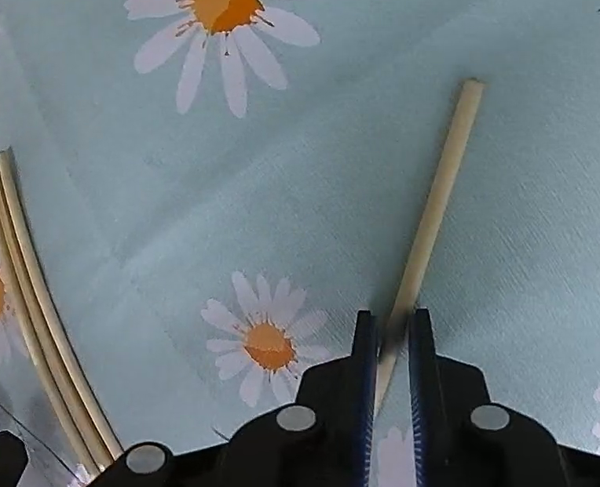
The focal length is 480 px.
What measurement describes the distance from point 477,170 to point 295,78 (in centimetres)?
5.4

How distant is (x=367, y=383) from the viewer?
95mm

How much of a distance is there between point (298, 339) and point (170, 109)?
7.7 centimetres

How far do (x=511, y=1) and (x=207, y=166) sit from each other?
0.096 meters

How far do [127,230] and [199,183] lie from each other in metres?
0.032

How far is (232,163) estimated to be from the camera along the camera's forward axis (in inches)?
5.31

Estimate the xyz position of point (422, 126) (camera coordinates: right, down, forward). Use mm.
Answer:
(31, -30, 118)

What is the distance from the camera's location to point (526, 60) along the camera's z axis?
10.7 cm

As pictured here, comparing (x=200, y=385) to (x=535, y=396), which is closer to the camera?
(x=535, y=396)

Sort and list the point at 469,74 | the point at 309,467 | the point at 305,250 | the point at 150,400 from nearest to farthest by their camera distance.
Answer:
the point at 309,467 → the point at 469,74 → the point at 305,250 → the point at 150,400

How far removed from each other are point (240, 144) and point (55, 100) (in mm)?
77

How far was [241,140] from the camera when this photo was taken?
0.133 metres

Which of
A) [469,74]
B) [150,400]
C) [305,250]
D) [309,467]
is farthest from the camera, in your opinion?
[150,400]

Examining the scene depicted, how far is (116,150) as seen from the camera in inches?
5.75

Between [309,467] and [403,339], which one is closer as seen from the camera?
[309,467]

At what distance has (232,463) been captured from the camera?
0.236 feet

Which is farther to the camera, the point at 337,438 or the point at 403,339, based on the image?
the point at 403,339

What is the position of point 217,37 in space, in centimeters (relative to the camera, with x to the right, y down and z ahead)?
(-2.6, -5.9, 13.0)

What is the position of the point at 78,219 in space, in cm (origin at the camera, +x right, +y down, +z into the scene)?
(-7.7, -0.7, 15.5)

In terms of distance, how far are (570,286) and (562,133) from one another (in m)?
0.041

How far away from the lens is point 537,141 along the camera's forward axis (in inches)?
4.33

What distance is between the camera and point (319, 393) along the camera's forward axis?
9.4 cm

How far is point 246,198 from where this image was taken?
135 millimetres
